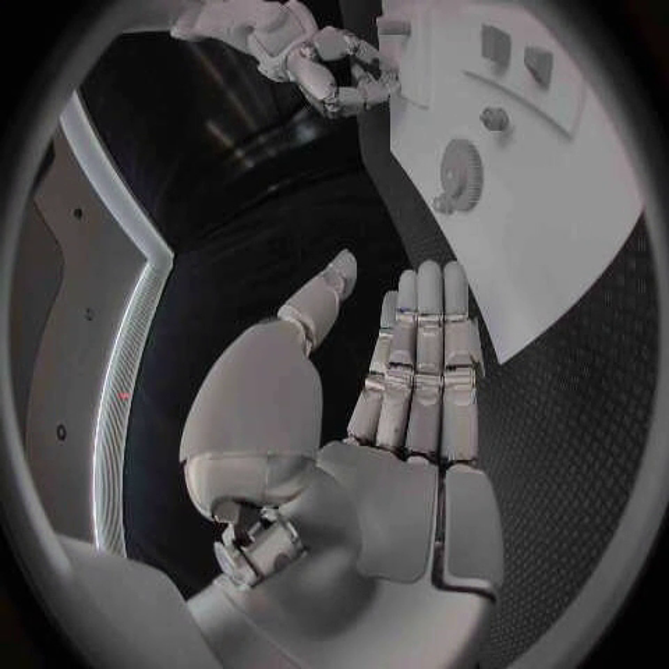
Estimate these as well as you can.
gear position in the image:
(457, 172)
